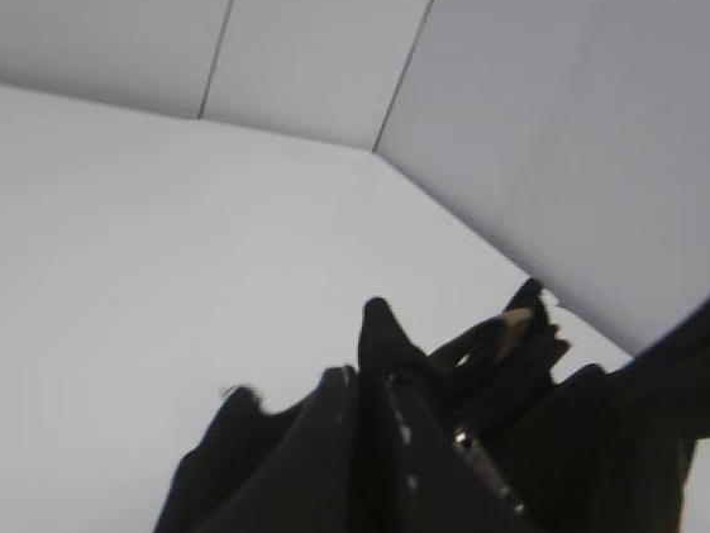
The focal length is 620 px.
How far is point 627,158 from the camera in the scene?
74.1 cm

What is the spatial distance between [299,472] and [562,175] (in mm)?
789

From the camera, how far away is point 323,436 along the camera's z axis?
91 mm

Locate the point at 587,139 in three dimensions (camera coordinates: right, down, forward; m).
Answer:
(0.293, -0.160, 0.781)

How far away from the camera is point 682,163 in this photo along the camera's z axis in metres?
0.69

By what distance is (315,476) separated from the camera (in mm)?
80

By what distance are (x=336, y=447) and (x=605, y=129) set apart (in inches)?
30.30

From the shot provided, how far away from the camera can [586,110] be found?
78.4cm

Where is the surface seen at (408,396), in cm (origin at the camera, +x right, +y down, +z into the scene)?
(0.9, 2.1, 10.3)

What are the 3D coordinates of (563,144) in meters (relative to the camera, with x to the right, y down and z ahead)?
(0.272, -0.158, 0.806)

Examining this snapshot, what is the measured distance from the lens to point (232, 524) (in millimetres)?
70

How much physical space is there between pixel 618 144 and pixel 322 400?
745 millimetres

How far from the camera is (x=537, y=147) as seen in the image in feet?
2.75

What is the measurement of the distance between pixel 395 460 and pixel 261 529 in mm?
23

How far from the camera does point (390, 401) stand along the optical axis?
0.328ft

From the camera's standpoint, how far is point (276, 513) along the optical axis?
72 millimetres
